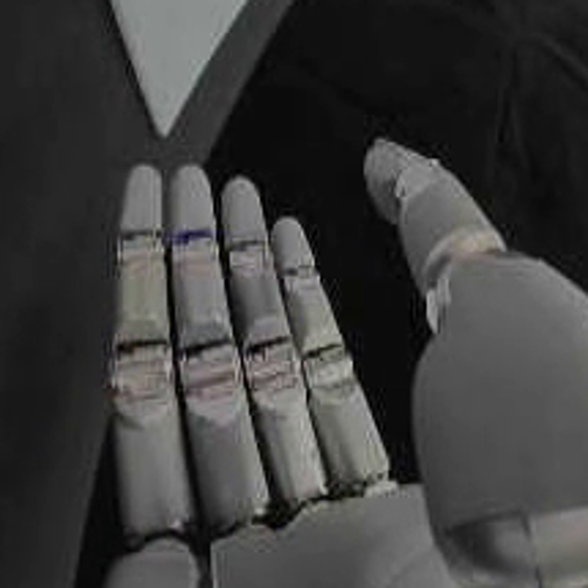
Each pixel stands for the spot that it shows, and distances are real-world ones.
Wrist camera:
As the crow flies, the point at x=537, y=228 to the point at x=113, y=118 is 0.800 m.
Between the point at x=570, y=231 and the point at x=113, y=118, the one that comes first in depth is the point at x=113, y=118.
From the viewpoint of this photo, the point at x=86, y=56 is 0.133 m away.
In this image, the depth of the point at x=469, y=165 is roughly 0.679 m.
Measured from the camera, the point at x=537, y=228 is 0.671 m away.
